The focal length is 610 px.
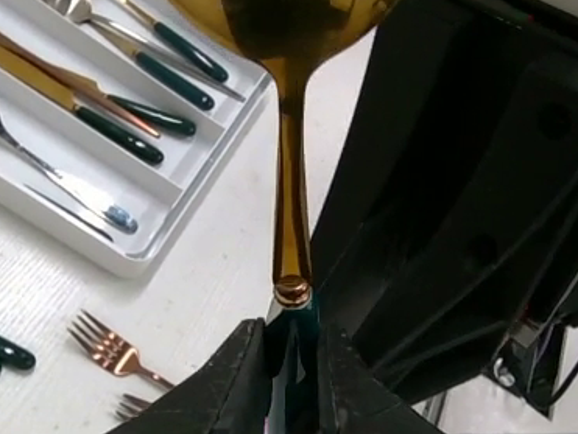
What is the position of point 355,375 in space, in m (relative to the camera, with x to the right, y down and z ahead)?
(0.012, 0.027, 0.102)

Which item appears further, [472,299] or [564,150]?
[472,299]

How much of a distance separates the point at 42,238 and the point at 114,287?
66 millimetres

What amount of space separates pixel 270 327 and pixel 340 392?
1.62 inches

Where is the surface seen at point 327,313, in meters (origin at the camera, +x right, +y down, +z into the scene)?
(0.011, 0.026, 0.165)

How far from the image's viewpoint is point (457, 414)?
0.58 m

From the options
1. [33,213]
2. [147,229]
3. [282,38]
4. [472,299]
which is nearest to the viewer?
[282,38]

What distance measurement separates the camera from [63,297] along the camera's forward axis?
0.47 m

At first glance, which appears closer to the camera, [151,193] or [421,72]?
[421,72]

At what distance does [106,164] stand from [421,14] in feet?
1.42

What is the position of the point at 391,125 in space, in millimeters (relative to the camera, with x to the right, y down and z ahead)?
(26, -23, 154)

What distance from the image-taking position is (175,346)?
49.4cm

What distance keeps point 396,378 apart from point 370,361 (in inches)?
0.90

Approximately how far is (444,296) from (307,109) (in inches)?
21.18

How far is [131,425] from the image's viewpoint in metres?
0.09

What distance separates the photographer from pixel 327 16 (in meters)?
0.10

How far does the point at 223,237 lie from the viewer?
55.6 centimetres

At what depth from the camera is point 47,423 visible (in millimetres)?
429

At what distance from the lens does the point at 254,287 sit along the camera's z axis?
0.55 m

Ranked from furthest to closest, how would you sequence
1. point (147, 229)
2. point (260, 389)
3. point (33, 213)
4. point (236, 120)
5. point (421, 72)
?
point (236, 120), point (147, 229), point (33, 213), point (421, 72), point (260, 389)

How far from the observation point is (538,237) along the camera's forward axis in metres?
0.15

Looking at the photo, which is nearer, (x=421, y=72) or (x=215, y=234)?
(x=421, y=72)
